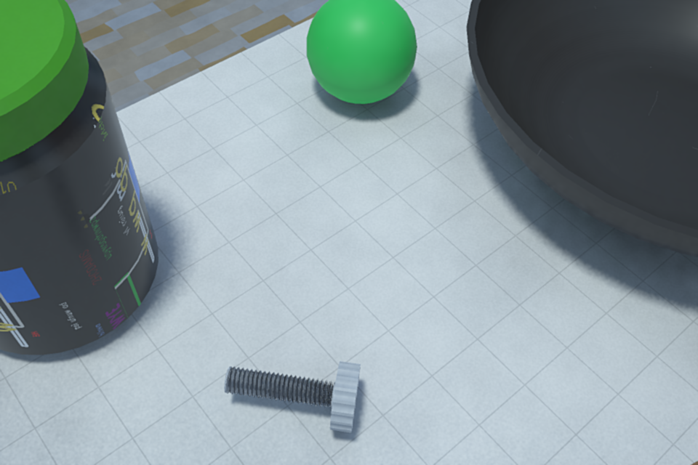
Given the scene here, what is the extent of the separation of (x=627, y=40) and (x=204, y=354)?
0.221 m

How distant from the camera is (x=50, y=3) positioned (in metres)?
0.163

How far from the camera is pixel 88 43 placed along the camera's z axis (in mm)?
1570

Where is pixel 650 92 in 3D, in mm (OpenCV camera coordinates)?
(124, -57, 290)

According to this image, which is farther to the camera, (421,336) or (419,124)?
(419,124)

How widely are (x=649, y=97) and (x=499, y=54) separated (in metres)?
0.067

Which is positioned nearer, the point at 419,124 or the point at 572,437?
the point at 572,437

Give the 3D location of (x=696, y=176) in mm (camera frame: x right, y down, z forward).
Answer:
(129, -21, 263)

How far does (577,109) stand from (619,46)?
0.146 ft

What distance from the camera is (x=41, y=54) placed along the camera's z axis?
0.501ft

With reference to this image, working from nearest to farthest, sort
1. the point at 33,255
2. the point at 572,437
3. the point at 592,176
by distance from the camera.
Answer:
the point at 33,255 → the point at 572,437 → the point at 592,176

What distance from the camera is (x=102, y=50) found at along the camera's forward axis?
155.8 cm

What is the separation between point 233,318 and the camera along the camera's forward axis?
0.226 m

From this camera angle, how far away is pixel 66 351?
0.217m

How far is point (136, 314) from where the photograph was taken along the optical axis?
0.739 ft

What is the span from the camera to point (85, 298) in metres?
0.196

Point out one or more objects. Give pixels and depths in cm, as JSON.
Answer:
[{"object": "ball", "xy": [361, 49], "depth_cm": 25.3}]

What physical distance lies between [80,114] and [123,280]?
0.057 m
